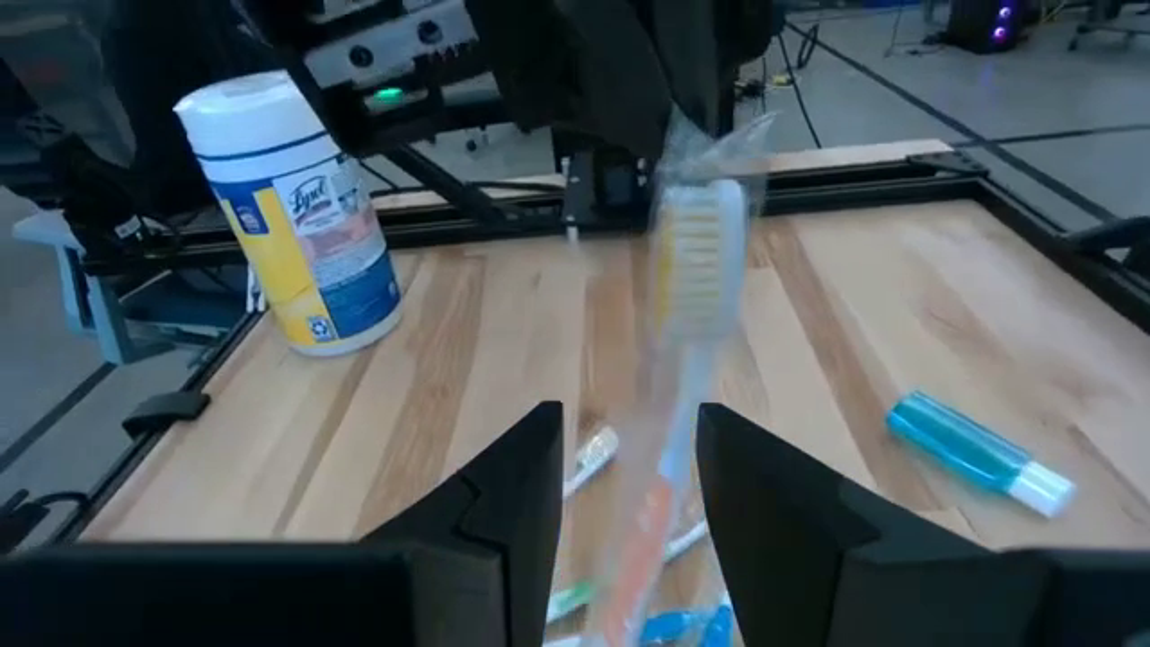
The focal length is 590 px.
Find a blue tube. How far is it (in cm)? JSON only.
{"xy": [980, 455], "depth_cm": 32.2}
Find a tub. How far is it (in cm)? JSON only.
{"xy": [295, 214], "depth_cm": 42.7}
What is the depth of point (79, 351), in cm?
212.7
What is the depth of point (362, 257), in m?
0.473
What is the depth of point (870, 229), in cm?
57.9
